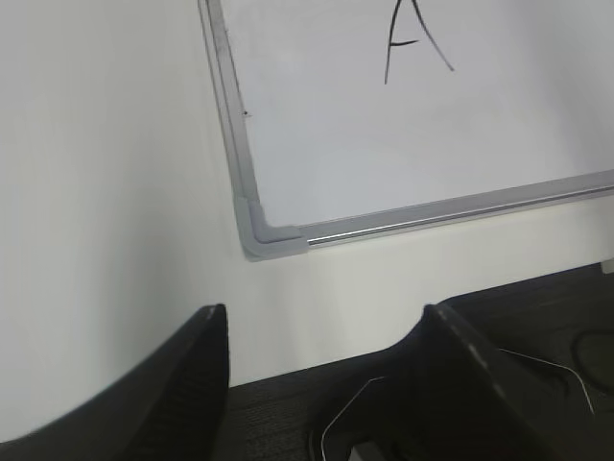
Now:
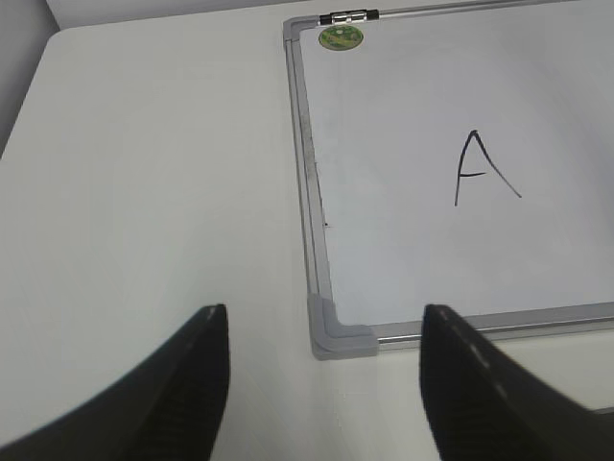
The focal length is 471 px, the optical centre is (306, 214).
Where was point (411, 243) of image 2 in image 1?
[338, 131]
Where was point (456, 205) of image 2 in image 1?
[385, 82]
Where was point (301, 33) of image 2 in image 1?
out of view
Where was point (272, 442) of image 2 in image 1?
hidden
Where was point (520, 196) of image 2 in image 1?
[453, 69]
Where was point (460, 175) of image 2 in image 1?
[390, 44]
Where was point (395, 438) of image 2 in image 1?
[326, 330]
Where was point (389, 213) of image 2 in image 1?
[314, 96]
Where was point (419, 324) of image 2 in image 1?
[347, 220]
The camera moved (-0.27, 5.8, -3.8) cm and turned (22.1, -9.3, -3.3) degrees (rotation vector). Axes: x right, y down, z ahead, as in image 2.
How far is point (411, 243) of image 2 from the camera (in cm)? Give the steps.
Same point in image 1: (338, 131)
Lens distortion: small
Without the rotation = (338, 131) rotated by (-22.1, 9.3, 3.3) degrees = (417, 320)
Parallax in y = 320 − 243 = 77 px
Pixels from centre = 320 − 214 = 106 px
Depth = (focal length × move down − pixels from centre × move ahead) / parallax = (471 × 5.8 − 106 × (-3.8)) / 77 = (2731.8 − (-402.8)) / 77 = 3134.6 / 77 = 40.7 cm
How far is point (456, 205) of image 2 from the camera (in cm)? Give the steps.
Same point in image 1: (385, 82)
Lens distortion: small
Without the rotation = (385, 82) rotated by (-22.1, 9.3, 3.3) degrees = (466, 273)
Parallax in y = 273 − 205 = 68 px
Pixels from centre = 273 − 214 = 59 px
Depth = (focal length × move down − pixels from centre × move ahead) / parallax = (471 × 5.8 − 59 × (-3.8)) / 68 = (2731.8 − (-224.2)) / 68 = 2956 / 68 = 43.5 cm
